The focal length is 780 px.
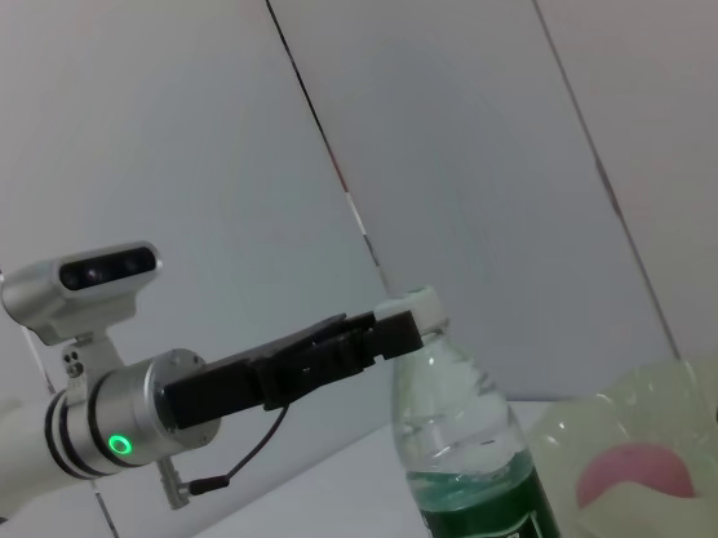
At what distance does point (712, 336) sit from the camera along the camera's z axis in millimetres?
617

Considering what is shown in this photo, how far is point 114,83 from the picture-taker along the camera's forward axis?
0.878m

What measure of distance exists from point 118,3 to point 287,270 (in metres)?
0.359

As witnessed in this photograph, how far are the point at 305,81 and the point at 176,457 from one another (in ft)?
1.551

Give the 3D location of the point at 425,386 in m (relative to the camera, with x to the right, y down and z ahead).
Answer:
(0.032, 0.057, 0.377)

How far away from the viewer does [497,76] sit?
0.698 m

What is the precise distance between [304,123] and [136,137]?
0.205 metres

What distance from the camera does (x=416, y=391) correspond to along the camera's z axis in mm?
379

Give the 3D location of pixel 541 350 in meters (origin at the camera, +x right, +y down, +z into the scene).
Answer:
(0.182, 0.081, 0.786)

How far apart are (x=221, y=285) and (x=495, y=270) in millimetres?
318

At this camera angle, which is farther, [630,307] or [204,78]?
[204,78]

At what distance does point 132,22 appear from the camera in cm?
89.3

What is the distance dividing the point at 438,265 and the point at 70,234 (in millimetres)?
404

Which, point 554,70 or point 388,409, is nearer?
point 554,70

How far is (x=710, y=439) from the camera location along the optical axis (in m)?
0.518

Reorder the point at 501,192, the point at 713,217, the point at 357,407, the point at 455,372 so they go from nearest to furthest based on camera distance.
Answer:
the point at 455,372 → the point at 713,217 → the point at 501,192 → the point at 357,407

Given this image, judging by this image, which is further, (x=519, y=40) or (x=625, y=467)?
(x=519, y=40)

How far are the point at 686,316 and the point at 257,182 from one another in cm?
51.0

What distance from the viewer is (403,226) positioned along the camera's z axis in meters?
0.907

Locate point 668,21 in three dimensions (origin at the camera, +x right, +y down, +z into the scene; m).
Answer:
(0.215, -0.172, 0.550)

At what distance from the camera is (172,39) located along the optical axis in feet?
2.985

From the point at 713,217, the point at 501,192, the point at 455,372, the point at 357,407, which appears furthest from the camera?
the point at 357,407

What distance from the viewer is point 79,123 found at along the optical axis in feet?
2.813
